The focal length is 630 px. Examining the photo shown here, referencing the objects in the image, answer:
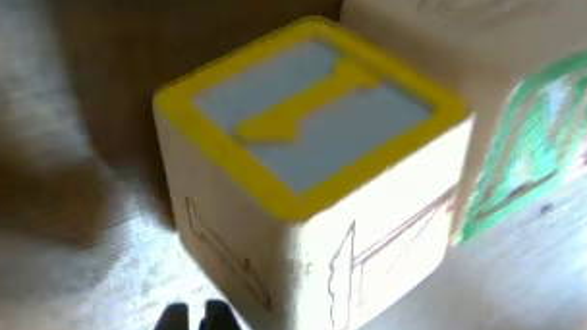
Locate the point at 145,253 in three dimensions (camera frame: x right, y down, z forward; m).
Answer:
(-0.024, 0.014, 0.101)

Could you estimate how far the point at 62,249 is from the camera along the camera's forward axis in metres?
0.09

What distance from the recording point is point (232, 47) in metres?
0.09

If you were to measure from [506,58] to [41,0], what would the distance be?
5.9 cm

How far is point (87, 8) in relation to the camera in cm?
7.0

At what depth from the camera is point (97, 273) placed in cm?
9.6

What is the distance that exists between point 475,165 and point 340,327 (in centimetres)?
2.9

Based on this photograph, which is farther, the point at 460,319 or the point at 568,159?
the point at 460,319

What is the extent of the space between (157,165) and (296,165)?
0.03 metres

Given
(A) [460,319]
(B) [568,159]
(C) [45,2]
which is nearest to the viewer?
(C) [45,2]

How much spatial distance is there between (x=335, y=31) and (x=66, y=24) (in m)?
0.04

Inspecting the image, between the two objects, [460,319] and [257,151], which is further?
[460,319]

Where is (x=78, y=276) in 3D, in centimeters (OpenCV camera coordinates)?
(-3.3, 1.7, 9.4)

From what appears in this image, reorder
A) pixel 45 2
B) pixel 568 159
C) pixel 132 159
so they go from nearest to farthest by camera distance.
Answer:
1. pixel 45 2
2. pixel 132 159
3. pixel 568 159

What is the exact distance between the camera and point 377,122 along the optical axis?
77 millimetres

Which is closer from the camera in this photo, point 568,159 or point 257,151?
point 257,151

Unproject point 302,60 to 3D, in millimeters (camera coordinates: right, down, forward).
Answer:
(1, -14, 84)

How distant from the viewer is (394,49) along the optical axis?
93mm

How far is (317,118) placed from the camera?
3.02 inches

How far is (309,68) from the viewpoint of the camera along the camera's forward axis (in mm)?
83

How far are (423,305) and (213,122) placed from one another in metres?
0.15

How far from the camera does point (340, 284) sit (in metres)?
0.08
